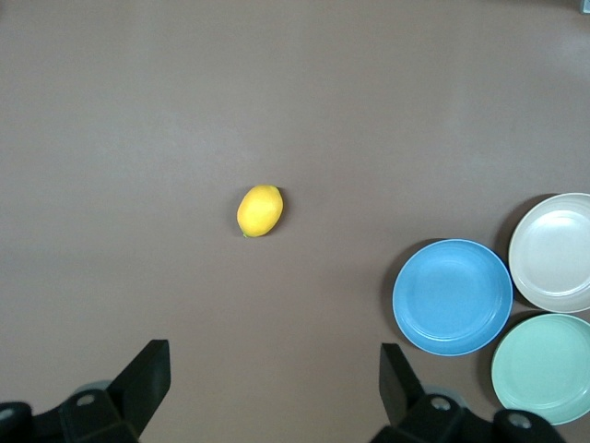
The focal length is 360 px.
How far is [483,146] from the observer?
0.576m

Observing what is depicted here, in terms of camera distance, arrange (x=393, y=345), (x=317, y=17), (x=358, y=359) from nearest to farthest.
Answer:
(x=393, y=345) < (x=317, y=17) < (x=358, y=359)

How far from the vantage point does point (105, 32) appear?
56.2cm

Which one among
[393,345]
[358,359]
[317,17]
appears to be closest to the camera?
[393,345]

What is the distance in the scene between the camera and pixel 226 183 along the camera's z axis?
58.5 centimetres

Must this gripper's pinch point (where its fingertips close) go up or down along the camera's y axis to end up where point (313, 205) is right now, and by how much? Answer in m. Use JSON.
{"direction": "up", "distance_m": 0.095}

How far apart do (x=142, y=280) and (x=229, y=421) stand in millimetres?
284

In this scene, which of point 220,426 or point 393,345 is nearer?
point 393,345

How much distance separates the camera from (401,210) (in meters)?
0.585

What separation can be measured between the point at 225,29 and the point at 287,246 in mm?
360

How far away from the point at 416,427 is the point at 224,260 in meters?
0.525

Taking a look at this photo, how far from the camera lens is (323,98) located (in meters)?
0.571

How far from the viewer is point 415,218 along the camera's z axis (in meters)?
0.586

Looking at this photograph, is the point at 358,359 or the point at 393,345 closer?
the point at 393,345

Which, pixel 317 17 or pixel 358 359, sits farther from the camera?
pixel 358 359

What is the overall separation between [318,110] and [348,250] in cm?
23.2

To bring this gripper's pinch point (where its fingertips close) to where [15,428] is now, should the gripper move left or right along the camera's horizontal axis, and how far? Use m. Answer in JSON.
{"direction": "left", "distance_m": 0.063}

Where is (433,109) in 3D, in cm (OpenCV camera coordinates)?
(21.8, -18.6, 57.1)

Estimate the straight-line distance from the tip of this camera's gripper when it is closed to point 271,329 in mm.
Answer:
451

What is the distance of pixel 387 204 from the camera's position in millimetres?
585

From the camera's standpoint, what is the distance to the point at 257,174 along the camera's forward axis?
58.4 centimetres

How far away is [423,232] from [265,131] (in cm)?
30.7

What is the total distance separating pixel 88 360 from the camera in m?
0.609

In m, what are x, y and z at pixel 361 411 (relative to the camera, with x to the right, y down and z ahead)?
(0.110, 0.318, 0.609)

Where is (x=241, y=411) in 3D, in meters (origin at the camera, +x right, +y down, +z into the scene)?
(-0.098, 0.319, 0.611)

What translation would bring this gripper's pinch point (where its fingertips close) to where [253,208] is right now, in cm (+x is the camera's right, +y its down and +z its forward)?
(-5.5, -8.8, 36.5)

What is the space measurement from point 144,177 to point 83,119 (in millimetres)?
135
